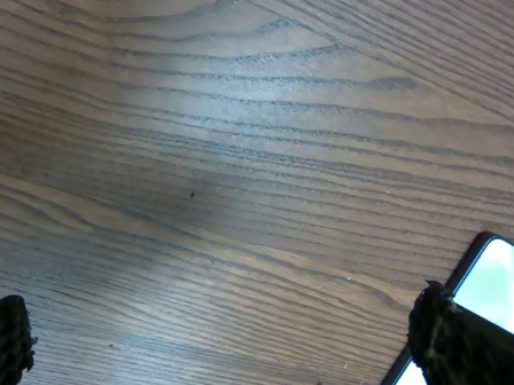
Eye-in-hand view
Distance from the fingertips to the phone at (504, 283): 24.6 centimeters.
